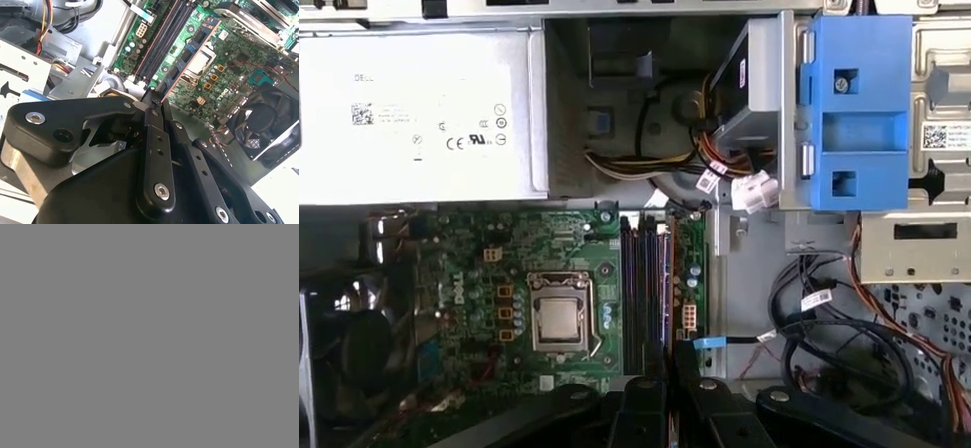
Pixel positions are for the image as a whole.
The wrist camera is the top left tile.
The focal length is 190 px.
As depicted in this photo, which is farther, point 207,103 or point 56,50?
point 207,103

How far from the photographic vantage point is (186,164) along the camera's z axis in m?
0.087

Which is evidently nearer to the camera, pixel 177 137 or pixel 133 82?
pixel 177 137

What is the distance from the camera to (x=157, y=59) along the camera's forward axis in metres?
0.307

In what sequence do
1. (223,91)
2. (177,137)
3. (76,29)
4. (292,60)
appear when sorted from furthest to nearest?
(223,91)
(76,29)
(292,60)
(177,137)

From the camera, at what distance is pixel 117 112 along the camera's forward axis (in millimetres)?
101

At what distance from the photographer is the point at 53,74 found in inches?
8.66

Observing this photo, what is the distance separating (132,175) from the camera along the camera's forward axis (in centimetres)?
7.3

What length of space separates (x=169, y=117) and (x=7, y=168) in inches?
3.82

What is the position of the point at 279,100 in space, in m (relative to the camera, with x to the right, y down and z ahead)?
(0.179, -0.015, 0.251)

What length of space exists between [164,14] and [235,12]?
10.1 centimetres

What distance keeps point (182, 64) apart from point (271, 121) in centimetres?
17.9

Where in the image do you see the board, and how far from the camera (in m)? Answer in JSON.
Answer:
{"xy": [233, 56], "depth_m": 0.315}

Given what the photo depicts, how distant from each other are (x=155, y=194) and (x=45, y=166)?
0.040 metres

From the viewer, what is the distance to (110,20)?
0.971ft

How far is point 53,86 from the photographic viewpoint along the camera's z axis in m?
0.205

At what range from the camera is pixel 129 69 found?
1.054 feet

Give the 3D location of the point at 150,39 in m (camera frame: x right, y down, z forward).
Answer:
(0.002, -0.114, 0.291)

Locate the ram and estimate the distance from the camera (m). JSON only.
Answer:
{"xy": [184, 59], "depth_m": 0.147}
